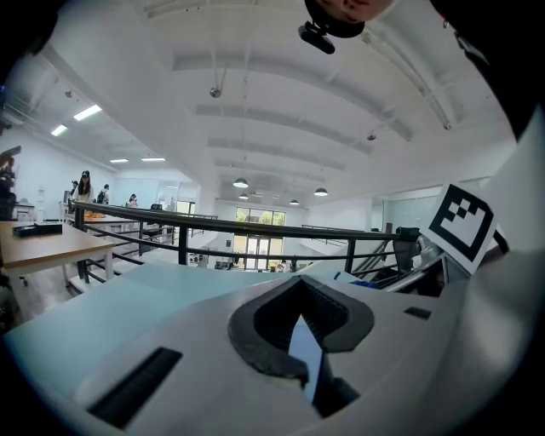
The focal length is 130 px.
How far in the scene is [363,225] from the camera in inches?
163.23

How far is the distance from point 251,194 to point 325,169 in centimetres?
368.0

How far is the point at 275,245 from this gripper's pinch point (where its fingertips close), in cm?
622.1

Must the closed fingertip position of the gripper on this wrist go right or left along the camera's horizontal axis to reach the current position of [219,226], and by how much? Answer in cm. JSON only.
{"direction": "left", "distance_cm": 36.9}

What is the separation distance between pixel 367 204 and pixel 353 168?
1684 millimetres

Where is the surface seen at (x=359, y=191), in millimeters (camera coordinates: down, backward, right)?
(-914, -4323, 3480)

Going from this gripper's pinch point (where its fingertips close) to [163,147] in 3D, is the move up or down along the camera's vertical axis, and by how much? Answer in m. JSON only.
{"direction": "up", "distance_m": 1.494}

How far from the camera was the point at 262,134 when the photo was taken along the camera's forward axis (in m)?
3.768

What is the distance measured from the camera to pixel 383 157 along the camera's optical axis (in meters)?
3.422

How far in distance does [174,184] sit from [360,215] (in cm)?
749.4

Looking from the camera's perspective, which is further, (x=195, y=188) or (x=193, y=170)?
(x=195, y=188)

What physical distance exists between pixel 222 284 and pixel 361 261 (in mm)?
3357

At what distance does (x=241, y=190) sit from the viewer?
21.194 feet

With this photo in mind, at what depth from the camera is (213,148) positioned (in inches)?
172.73

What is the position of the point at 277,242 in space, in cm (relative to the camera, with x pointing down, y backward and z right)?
(137.1, -619.1, 33.9)

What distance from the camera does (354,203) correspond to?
458.8 centimetres

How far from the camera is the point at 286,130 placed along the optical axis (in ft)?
11.358

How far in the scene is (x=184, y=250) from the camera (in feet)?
2.648

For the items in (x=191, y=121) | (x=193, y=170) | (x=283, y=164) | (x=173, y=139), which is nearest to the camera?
(x=173, y=139)

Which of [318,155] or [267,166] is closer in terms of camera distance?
[318,155]

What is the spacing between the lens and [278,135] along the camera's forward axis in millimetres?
3748

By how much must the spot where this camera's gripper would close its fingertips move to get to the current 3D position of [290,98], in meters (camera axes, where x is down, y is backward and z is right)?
(-2.778, -2.236, 0.472)

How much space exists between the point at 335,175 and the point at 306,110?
12.071 ft

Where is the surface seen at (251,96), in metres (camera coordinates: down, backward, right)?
(-2.809, -2.367, -0.443)

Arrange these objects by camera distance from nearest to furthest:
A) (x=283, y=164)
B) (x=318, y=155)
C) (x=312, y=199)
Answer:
1. (x=318, y=155)
2. (x=283, y=164)
3. (x=312, y=199)

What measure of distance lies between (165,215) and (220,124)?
3.806 meters

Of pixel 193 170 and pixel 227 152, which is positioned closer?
pixel 193 170
